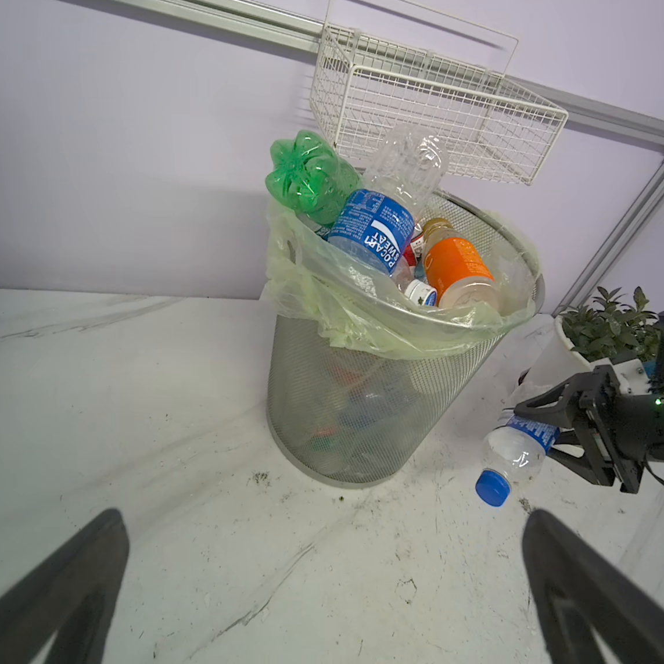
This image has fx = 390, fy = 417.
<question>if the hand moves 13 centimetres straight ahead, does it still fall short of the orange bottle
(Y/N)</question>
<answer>Y</answer>
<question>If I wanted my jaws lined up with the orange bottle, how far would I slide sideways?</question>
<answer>right 12.8 centimetres</answer>
